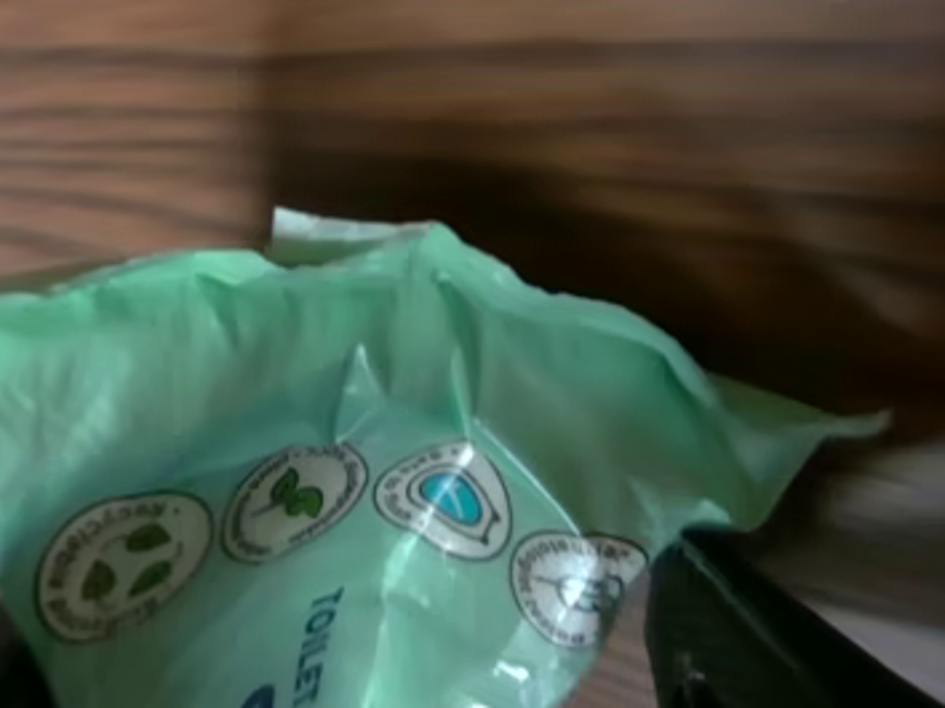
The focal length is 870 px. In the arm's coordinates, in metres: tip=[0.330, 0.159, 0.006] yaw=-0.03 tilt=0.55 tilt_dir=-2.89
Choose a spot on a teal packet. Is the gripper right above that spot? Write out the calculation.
Teal packet: at (321, 463)
Where the gripper would land: (398, 566)
Gap right in the image ≈ -0.002 m
Gap up in the image ≈ 0.025 m
Image right, in the arm's axes = (cos(yaw), sin(yaw)) = (cos(-0.03), sin(-0.03)) = (1.000, -0.030)
Image up, in the arm's axes = (-sin(yaw), cos(yaw)) = (0.030, 1.000)
Move = gap right · image right + gap up · image up = -0.002 · (1.000, -0.030) + 0.025 · (0.030, 1.000) = (-0.001, 0.025) m
Goal = tip + move = (0.330, 0.159) + (-0.001, 0.025) = (0.329, 0.184) m
Length of the move = √((-0.001)² + 0.025²) = 0.025 m
Lined up (within 0.02 m)? 0.025 ≥ 0.02, so no
